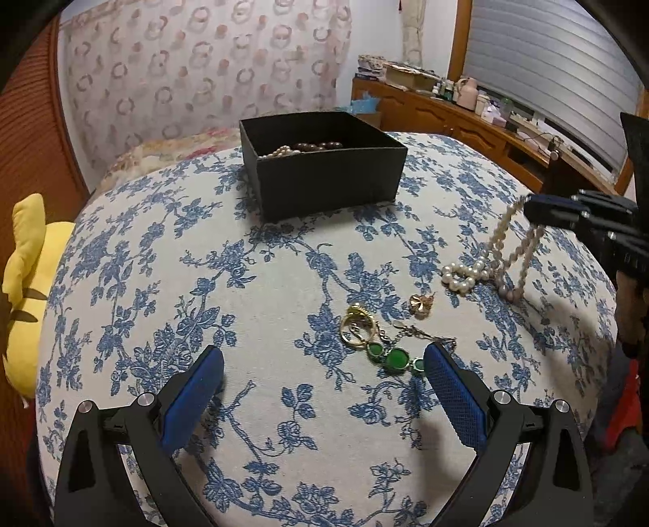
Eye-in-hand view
does the point at column 307, row 289 exceed 4in in distance from the camera
a. Yes b. No
a. Yes
From this vantage point, how far off is the point at column 283, row 358?
a. 5.0in b. 15.9in c. 8.9in
a. 5.0in
Identify whichever of the point at column 334, row 156 and the point at column 451, row 99 lies farther from the camera.
a. the point at column 334, row 156 b. the point at column 451, row 99
b. the point at column 451, row 99
Tell me the distance between the point at column 451, row 99 and the point at column 171, row 366.
a. 135.2in b. 80.6in
b. 80.6in
I need to know: is the point at column 352, row 466 nearer the camera than the point at column 171, row 366 is?
a. Yes b. No
a. Yes
Is distance camera to the point at column 479, row 397 smaller than 6in?
a. Yes b. No
a. Yes
Judging from the image, how far is the point at column 283, row 358 from the point at column 479, row 397?
a. 2.1in b. 6.9in c. 12.5in d. 3.8in
d. 3.8in
